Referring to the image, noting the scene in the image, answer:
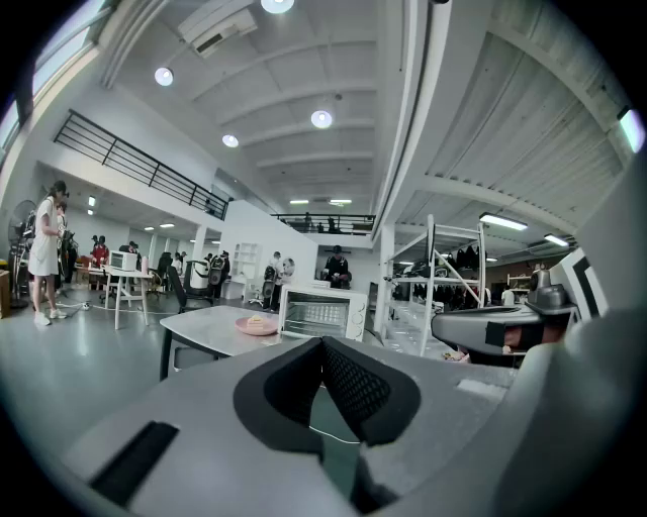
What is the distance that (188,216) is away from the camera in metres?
3.83

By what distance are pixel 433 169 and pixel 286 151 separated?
5.17m

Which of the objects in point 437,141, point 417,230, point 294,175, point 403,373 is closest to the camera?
point 403,373

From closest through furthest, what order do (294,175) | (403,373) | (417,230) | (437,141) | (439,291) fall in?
(403,373)
(437,141)
(439,291)
(417,230)
(294,175)

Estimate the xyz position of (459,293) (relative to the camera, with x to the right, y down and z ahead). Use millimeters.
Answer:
(1614, 401, 1438)

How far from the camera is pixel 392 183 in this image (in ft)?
7.21

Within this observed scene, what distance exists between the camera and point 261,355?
0.238 ft

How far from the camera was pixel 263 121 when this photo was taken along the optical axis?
3646 millimetres

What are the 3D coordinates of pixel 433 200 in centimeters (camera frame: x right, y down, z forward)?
(204.1, -110.0, 237.8)

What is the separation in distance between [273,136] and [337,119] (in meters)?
2.23

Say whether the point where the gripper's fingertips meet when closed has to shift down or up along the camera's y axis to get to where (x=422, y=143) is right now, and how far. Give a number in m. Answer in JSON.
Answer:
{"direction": "up", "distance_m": 1.157}

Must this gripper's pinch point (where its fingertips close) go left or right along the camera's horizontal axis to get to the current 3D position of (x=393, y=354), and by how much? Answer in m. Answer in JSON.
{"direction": "right", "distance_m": 0.030}

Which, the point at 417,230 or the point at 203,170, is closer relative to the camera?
the point at 417,230

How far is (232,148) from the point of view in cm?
459.5

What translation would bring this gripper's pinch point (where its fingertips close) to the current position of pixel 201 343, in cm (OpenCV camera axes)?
(-51.9, 30.3, 38.7)

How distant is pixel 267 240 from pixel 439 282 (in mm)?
4515

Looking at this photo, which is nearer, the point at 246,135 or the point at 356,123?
the point at 356,123

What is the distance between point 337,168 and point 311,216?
2.26 meters

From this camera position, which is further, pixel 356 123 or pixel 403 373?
pixel 356 123

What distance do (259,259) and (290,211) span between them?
338.2 centimetres

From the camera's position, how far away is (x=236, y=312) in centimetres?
99.9

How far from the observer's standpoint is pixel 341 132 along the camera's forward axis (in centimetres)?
398.3

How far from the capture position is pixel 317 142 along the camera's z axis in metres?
4.49

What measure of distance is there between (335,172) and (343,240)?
2922 mm

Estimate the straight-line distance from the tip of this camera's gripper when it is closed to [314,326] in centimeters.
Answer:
91.1

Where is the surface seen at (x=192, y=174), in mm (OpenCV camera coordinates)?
(-4257, -2802, 3714)

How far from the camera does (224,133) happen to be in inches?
151.62
